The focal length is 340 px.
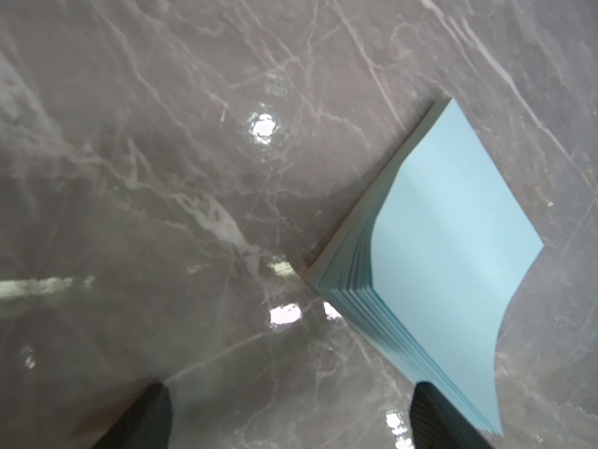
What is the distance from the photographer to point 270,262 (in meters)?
0.106

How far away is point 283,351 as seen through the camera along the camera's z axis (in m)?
0.112

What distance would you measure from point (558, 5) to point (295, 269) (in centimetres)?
15.1

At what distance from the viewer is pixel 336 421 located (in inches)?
4.91

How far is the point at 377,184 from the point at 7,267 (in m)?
0.103

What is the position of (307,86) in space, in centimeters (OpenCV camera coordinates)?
(0.2, -4.0, 10.3)

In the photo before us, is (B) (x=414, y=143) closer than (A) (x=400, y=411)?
Yes

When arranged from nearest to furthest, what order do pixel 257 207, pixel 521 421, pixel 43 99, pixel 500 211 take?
1. pixel 43 99
2. pixel 257 207
3. pixel 500 211
4. pixel 521 421

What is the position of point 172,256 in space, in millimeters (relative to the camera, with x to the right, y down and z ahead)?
(-35, 8, 94)

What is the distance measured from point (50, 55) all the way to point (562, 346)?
232 millimetres

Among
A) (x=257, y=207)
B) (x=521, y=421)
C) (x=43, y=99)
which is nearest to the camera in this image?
(x=43, y=99)

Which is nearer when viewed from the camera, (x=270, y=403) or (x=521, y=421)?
(x=270, y=403)

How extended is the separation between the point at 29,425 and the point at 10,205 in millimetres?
52

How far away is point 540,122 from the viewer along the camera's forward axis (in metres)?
0.146

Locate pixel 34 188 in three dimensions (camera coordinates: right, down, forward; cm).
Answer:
(-6.3, -0.8, 7.9)

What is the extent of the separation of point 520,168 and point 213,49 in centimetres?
13.1

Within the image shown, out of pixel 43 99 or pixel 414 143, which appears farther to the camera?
pixel 414 143

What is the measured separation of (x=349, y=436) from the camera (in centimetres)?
12.8

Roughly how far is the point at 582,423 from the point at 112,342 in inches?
9.27

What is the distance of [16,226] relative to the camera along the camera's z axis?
0.260 feet

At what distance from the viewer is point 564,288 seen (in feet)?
0.553

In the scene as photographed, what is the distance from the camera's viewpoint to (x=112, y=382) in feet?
0.305

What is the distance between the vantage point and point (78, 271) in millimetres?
86
